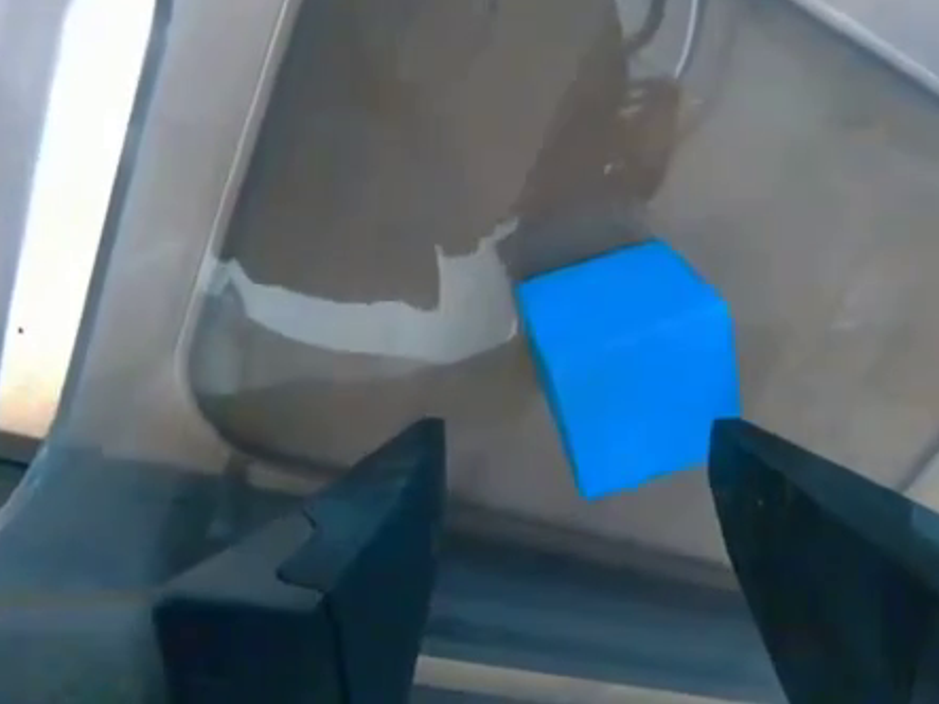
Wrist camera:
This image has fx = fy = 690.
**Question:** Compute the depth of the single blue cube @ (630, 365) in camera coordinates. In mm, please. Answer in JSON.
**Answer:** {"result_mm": 111}

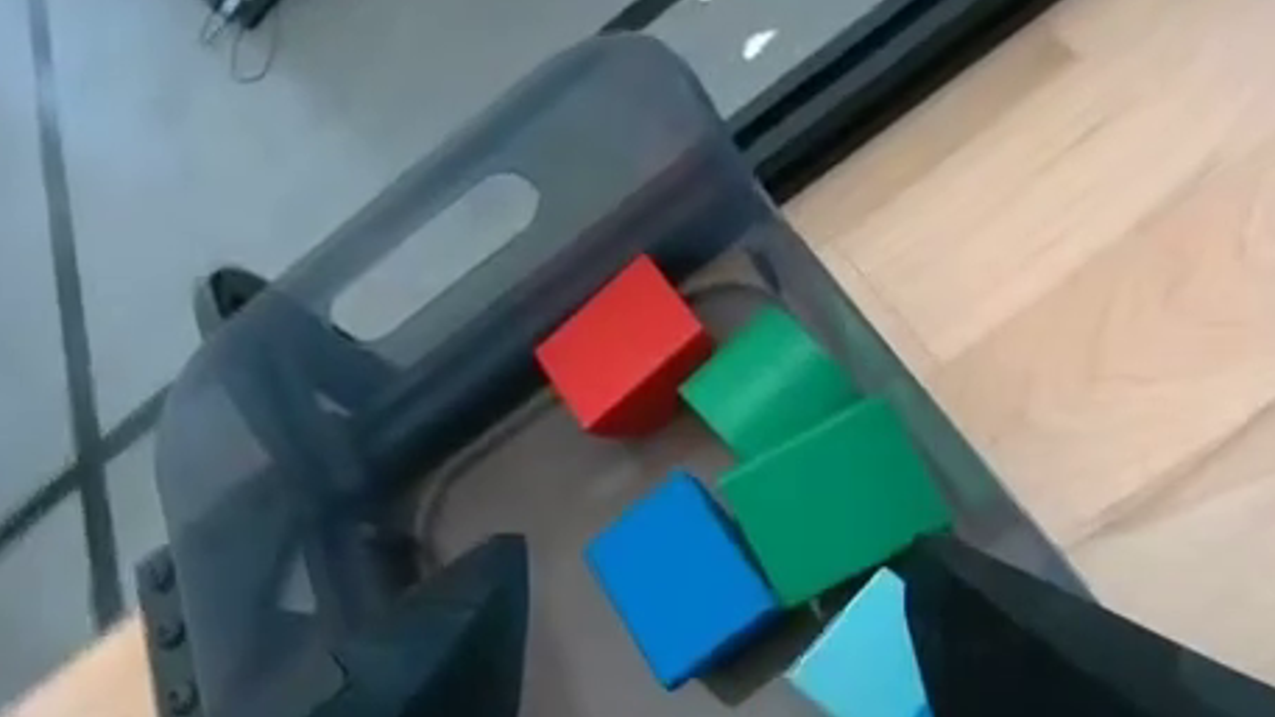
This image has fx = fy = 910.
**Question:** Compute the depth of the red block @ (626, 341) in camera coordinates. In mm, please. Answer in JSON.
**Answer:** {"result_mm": 224}

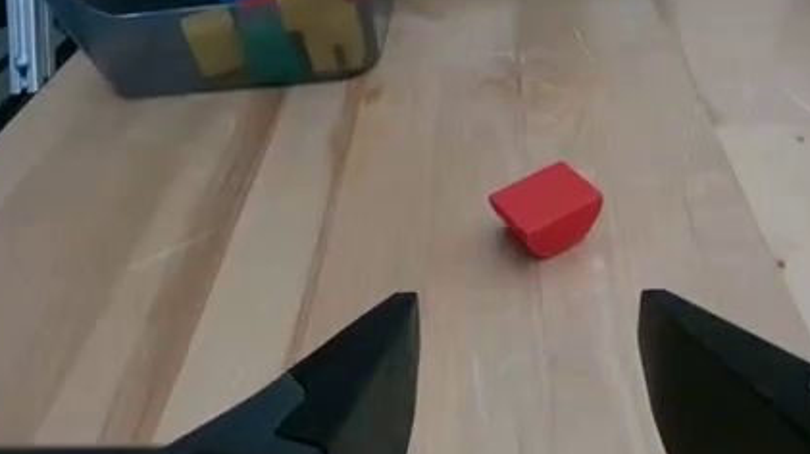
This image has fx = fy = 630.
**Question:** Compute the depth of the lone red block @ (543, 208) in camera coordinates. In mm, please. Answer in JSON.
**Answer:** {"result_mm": 254}

